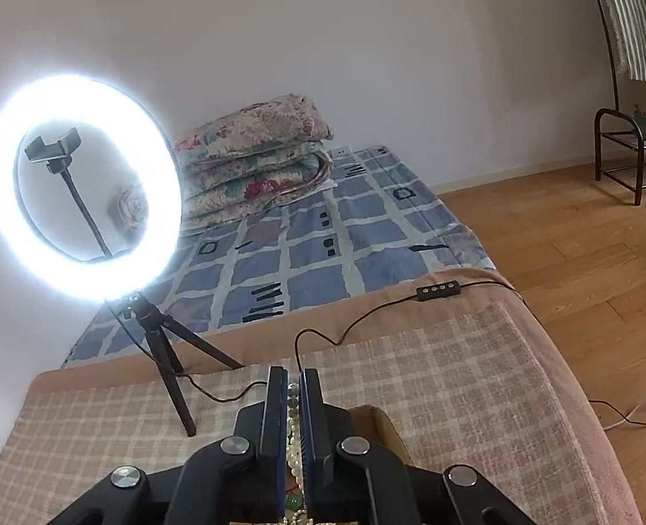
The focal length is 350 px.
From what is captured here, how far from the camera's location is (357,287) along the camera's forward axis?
63.1 centimetres

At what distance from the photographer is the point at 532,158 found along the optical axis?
60.76 inches

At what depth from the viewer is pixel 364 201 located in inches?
38.69

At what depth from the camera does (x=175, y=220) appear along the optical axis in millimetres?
317

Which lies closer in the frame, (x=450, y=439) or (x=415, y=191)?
(x=450, y=439)

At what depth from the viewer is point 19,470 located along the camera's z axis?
36.1cm

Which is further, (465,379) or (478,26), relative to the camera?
(478,26)

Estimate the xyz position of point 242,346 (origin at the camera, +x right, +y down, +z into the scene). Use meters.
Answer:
(-0.130, 0.136, 0.545)

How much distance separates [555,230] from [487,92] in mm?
724

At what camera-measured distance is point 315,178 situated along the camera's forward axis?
3.619ft

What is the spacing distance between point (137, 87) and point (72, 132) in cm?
140.1

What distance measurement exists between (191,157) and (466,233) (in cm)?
81.6

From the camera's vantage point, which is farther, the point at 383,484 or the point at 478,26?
the point at 478,26

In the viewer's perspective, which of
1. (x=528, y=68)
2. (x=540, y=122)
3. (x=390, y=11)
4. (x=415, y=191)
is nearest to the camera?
(x=415, y=191)

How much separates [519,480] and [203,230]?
1.112m

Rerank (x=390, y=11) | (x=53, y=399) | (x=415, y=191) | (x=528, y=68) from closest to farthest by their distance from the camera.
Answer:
(x=53, y=399) < (x=415, y=191) < (x=390, y=11) < (x=528, y=68)

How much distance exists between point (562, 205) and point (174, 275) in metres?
1.536

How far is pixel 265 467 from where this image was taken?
0.071 m

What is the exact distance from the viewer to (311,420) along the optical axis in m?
0.089

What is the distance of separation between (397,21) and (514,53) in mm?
595

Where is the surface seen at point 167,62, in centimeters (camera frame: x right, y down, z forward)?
(-66.2, -91.1, 126.8)

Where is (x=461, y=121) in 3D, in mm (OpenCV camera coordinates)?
(661, -666, 1466)

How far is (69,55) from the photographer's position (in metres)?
0.885
